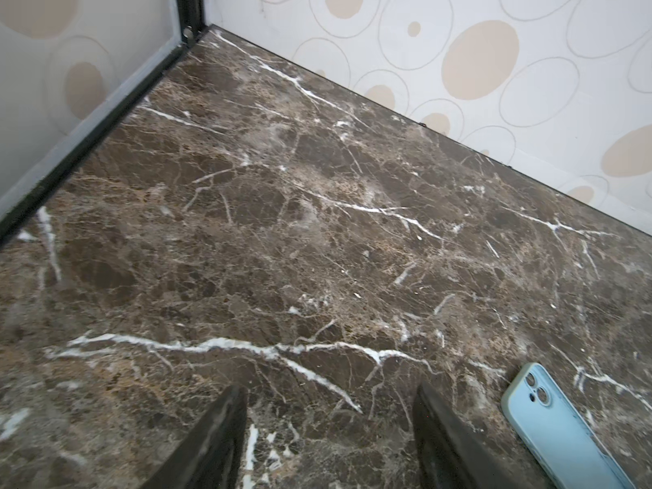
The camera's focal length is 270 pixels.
- Does the camera see the spot at pixel <562, 130> from a shorter distance than the spot at pixel <428, 296>? (Y/N)
= N
- Let me know the depth of the spot at pixel <80, 124>. Report lengths in mm. Number only.
= 320
- How far into the scene is the spot at pixel <428, 305>, counting from the camera in mm? Number only.
= 307
- How far away does the spot at pixel <577, 182> sit from the point where this was shot in mm? Number only.
= 530
- For this image, determine the depth of the spot at pixel <113, 218>. Report lengths in mm. Number only.
= 246
